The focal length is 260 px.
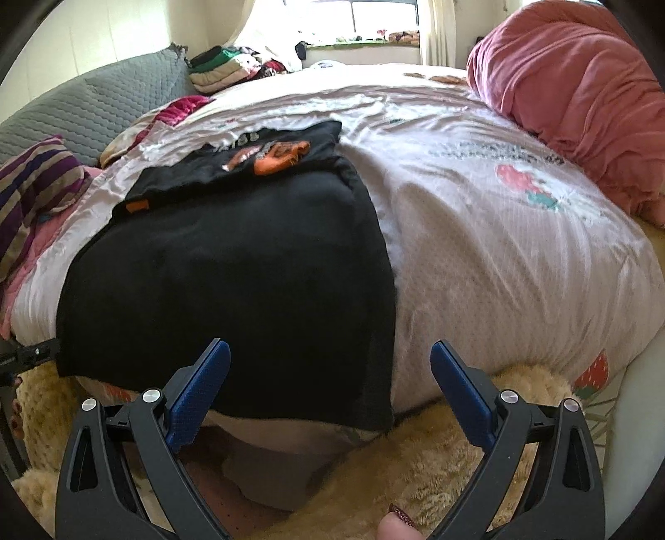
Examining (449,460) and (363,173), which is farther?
(363,173)

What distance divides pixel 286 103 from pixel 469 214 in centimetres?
65.9

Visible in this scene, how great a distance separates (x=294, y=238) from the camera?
19.5 cm

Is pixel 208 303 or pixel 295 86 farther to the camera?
pixel 295 86

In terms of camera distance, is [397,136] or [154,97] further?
[154,97]

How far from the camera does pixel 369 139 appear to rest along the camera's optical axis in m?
0.334

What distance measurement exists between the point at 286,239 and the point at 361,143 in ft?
0.719

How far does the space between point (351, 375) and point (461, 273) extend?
0.099m

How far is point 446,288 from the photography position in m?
0.155

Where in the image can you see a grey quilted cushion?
[96,108]

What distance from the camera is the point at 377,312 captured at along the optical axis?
5.96 inches

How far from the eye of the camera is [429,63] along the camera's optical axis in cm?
190.4

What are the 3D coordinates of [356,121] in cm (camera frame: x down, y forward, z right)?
(-27.3, 40.3, 4.8)

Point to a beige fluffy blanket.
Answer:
(416, 465)

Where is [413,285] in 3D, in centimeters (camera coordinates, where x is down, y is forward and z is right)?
(0.8, 15.8, 5.3)

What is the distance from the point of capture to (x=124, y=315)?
0.177m

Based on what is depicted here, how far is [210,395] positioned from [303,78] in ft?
4.719

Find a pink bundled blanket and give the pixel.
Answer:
(582, 96)

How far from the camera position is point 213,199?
269 mm

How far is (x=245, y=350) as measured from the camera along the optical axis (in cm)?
15.1
